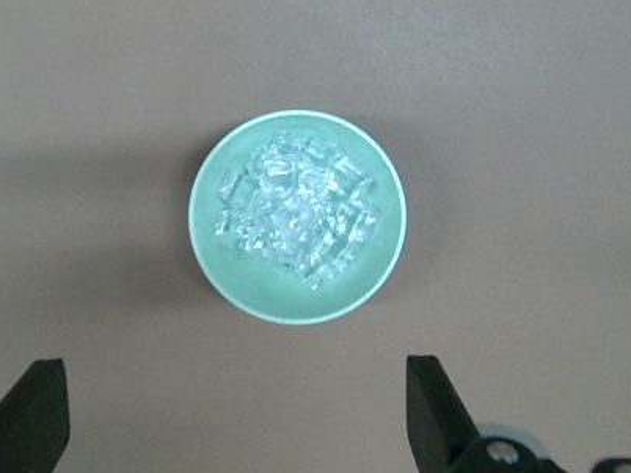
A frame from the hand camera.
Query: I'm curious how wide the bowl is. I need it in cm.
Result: approximately 14 cm
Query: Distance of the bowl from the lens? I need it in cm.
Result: approximately 40 cm
